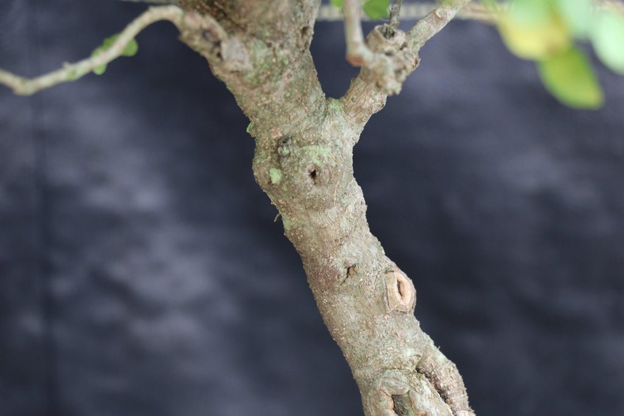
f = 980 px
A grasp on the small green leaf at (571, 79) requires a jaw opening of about 13 millimetres.
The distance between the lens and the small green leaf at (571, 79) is 263 millimetres.
